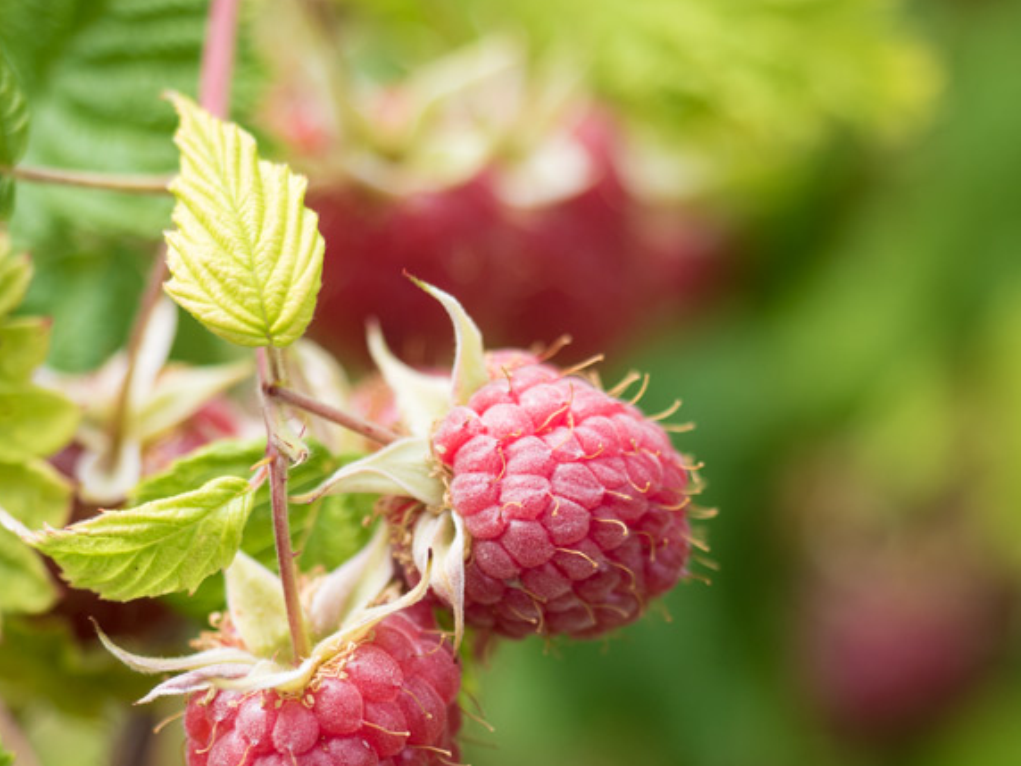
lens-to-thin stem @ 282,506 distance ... 12.7 cm
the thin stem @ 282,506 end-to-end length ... 2.0 cm
